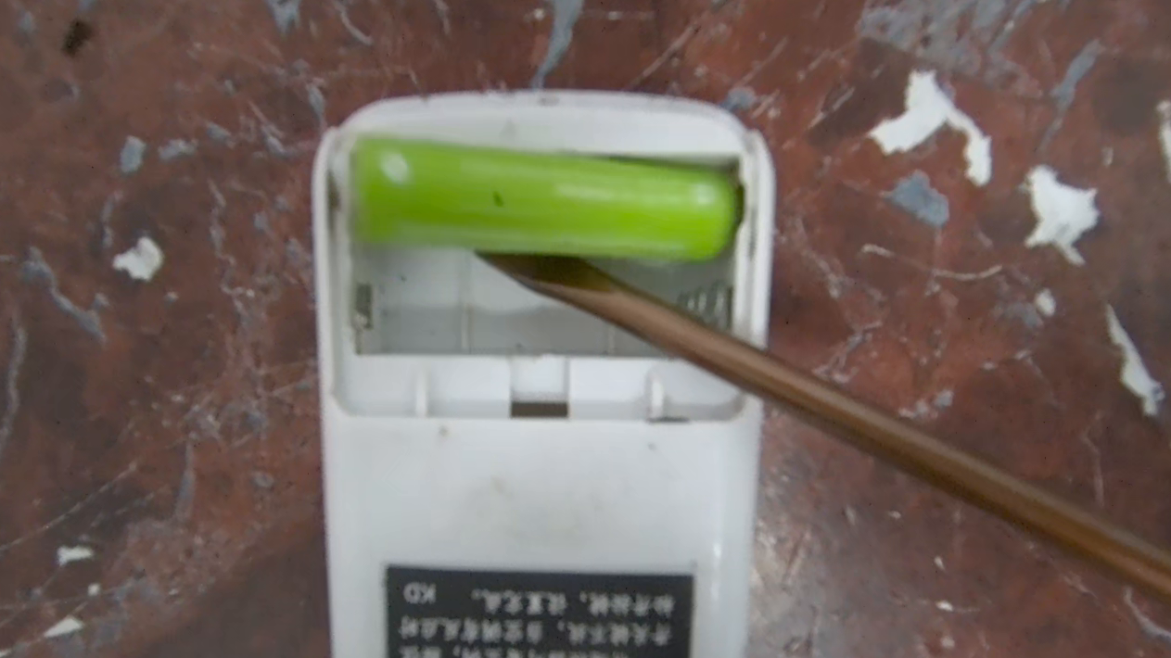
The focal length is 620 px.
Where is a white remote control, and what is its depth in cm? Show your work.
Position in the image: (541, 484)
Edge pixels: (325, 530), (753, 530)
Apparent size = 753 - 325 = 428 px
Actual size ≈ 5.1 cm
Depth = focal length * actual size / apparent size = 620 * 5.1 / 428 = 7.4 cm
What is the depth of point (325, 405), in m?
0.074
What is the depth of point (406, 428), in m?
0.073
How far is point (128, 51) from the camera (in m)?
0.081
